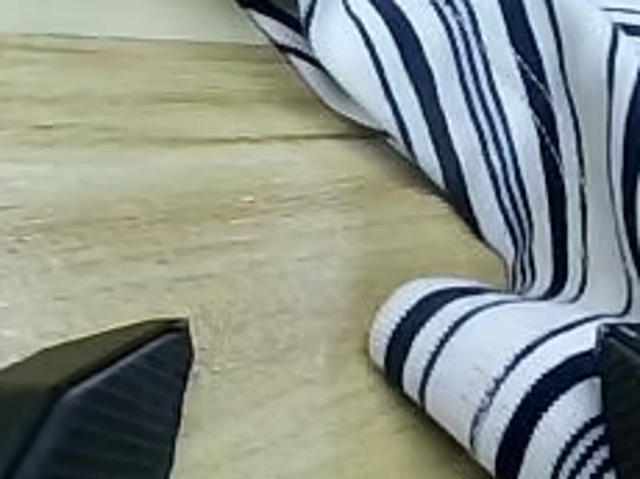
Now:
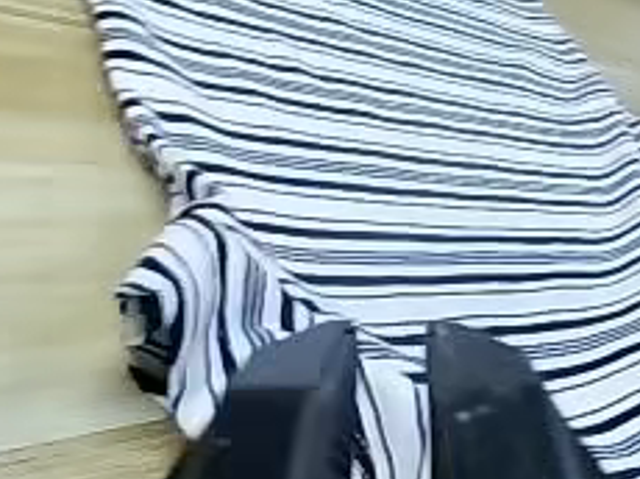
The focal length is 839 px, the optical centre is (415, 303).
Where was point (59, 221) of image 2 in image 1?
out of view
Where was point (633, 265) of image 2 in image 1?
out of view
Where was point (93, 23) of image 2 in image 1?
out of view
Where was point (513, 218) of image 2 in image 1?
out of view
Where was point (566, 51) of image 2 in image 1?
out of view
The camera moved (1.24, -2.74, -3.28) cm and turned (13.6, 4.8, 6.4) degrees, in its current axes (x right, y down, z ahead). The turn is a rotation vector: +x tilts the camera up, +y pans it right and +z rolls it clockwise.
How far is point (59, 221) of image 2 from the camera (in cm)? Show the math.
Same point in image 1: out of view, so can't triangulate
Estimated depth: about 17.7 cm
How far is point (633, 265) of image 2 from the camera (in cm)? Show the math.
Same point in image 1: out of view, so can't triangulate
Estimated depth: about 32.4 cm
